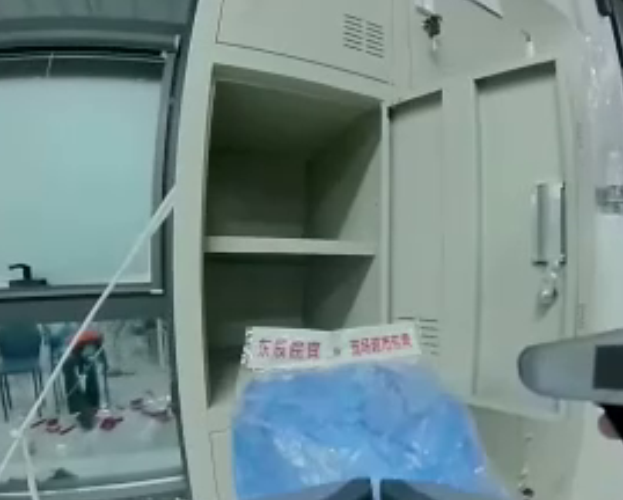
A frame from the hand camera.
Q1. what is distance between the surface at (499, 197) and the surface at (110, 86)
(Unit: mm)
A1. 1239 millimeters

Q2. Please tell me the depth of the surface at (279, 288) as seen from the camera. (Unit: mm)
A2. 860 millimeters

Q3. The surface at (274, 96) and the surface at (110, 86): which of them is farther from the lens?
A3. the surface at (110, 86)

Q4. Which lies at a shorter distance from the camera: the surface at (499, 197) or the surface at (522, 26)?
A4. the surface at (499, 197)

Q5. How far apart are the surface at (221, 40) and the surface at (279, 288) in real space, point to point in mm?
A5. 562 millimeters

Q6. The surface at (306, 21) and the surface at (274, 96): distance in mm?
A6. 116 millimeters

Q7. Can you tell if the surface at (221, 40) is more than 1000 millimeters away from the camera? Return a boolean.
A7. false

